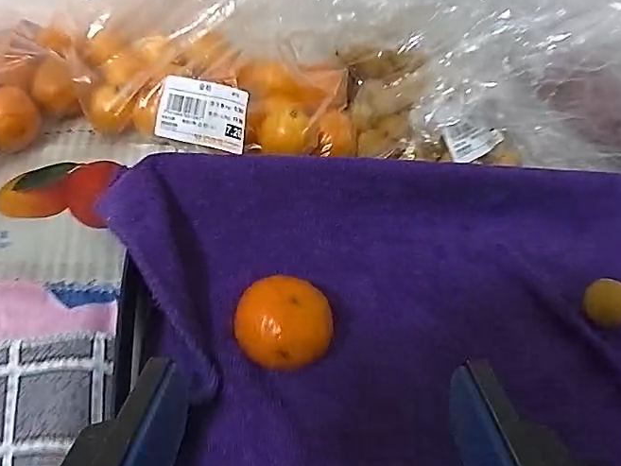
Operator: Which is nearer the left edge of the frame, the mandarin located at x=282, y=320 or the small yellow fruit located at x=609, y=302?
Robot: the mandarin
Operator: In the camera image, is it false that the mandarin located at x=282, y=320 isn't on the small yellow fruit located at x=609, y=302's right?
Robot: no
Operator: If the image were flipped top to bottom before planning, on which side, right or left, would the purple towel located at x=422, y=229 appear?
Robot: right
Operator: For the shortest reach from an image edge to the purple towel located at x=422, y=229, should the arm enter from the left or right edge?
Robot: right
